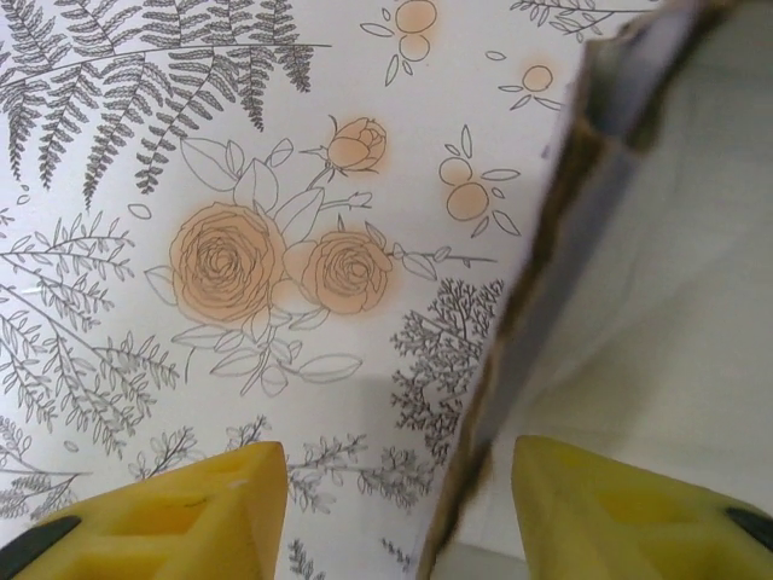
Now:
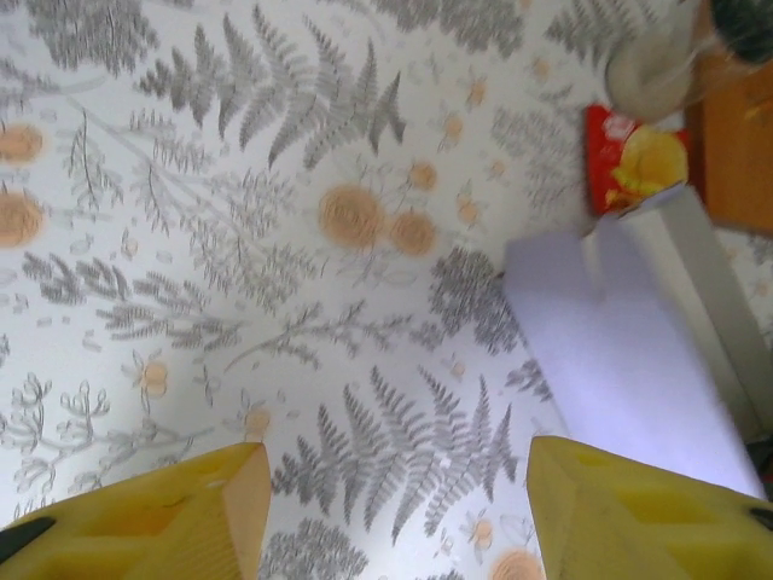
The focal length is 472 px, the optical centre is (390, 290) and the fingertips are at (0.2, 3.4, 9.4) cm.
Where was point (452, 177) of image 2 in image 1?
[423, 130]
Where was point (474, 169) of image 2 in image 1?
[474, 100]
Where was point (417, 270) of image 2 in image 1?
[363, 344]
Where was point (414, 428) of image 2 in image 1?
out of view
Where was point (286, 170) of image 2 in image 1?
[113, 206]
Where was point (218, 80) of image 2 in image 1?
out of view
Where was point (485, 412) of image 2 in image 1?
out of view
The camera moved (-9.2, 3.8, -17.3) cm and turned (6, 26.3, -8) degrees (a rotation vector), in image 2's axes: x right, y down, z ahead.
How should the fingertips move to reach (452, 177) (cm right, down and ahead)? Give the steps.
Match in image 1: (423, 130)
Lens distortion: small
Corrected for the turn = (423, 130) rotated by (-6, -26.3, 8) degrees = (220, 166)
Shift in x = 220 - 452 = -232 px
Pixels from centre = 220 - 390 = -170 px
Depth = (focal length * move right - pixels from centre * move ahead) / shift = (472 * (-9.2) - (-170) * (-17.3)) / (-232) = (-4342.4 - 2941) / (-232) = -7283.4 / (-232) = 31.4 cm
Right of the camera = (x - centre x) * depth / focal length = (452 - 390) * 31.4 / 472 = 4.1 cm
Down from the camera = (y - centre y) * depth / focal length = (177 - 290) * 31.4 / 472 = -7.5 cm
Offset = (right, down, depth) - fingertips = (4.1, -7.5, 31.4) - (0.2, 3.4, 9.4) = (3.9, -10.9, 22.0) cm
Between the fingers? no
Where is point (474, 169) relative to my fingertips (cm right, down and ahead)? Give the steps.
Match in image 1: (474, 100)
Lens distortion: small
Corrected for the turn = (474, 100) rotated by (-6, -26.3, 8) degrees = (277, 152)
Shift in x = 277 - 474 = -197 px
Pixels from centre = 277 - 390 = -113 px
Depth = (focal length * move right - pixels from centre * move ahead) / shift = (472 * (-9.2) - (-113) * (-17.3)) / (-197) = (-4342.4 - 1954.9) / (-197) = -6297.3 / (-197) = 32.0 cm
Right of the camera = (x - centre x) * depth / focal length = (474 - 390) * 32.0 / 472 = 5.7 cm
Down from the camera = (y - centre y) * depth / focal length = (169 - 290) * 32.0 / 472 = -8.2 cm
Offset = (right, down, depth) - fingertips = (5.7, -8.2, 32.0) - (0.2, 3.4, 9.4) = (5.5, -11.6, 22.6) cm
Between the fingers? no
